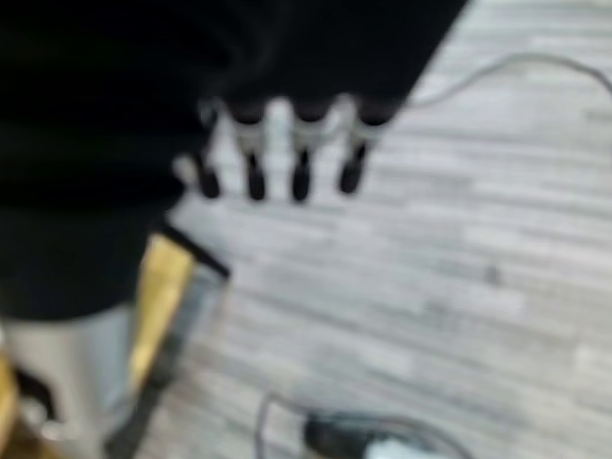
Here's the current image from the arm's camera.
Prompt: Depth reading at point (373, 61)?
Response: Approx. 7.8 cm

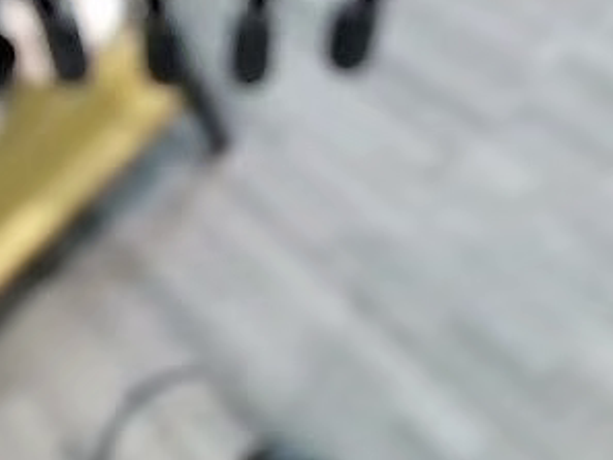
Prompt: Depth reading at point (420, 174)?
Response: Approx. 78.0 cm

